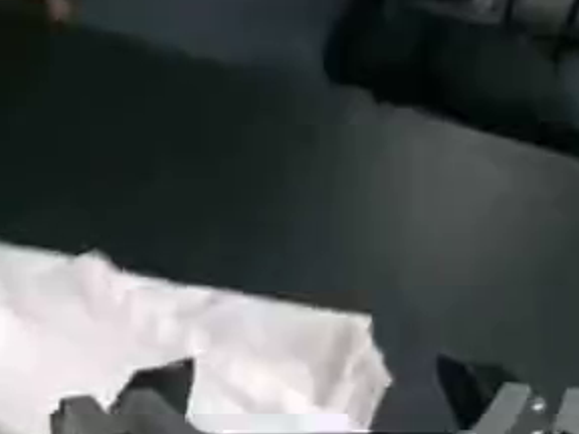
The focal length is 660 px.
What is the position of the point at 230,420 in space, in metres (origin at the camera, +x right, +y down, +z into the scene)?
(-0.028, 0.094, 0.304)

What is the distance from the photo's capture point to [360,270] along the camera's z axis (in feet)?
1.355

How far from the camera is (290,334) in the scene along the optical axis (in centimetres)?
35.6

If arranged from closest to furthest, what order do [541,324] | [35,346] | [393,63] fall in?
[35,346], [541,324], [393,63]

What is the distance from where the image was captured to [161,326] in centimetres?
34.5

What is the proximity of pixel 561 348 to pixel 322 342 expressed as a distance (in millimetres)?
147

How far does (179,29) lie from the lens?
2777mm

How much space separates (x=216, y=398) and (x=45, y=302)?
10.4cm

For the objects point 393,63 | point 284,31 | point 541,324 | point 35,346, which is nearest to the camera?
point 35,346

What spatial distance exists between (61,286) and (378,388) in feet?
0.573

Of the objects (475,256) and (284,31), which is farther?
(284,31)

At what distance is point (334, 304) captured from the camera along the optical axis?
385mm

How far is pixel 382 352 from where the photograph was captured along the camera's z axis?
0.359 m

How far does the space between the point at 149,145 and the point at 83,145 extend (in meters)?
0.048

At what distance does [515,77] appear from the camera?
1.607 metres

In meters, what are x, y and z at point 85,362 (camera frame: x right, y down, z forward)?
(-0.098, 0.070, 0.313)

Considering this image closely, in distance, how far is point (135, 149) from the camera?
0.482 metres

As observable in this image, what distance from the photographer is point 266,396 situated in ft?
1.043

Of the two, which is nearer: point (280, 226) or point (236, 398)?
point (236, 398)

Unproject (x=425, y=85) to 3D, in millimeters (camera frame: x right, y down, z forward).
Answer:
(328, -318, 1587)

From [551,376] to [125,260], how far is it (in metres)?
0.252

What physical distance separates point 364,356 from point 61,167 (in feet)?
0.801
